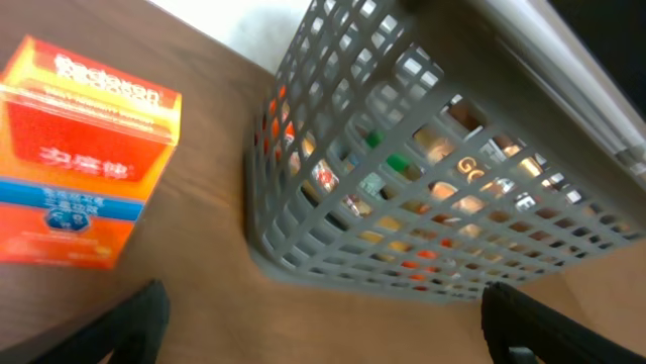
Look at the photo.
Query: to reach the orange box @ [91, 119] do the jaws go right? Write 1 for yes and 0 for no.
Result: 0
Query: I need the approach-axis distance from the fingertips to the basket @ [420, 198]. Answer in millimeters. Answer in a sentence.
Result: To be level with the basket, the gripper must still advance 118 millimeters.
Query: How big a vertical shift, in the gripper's frame, aims the gripper at the orange box, in millimeters? Answer in a sentence.
Result: To bring the jaws onto the orange box vertically in the wrist view, the gripper should travel 33 millimeters up.
Query: Tell me whether the basket is left or right of the end effector. Answer in a sentence.
Result: From the hand's current position, the basket is to the right.
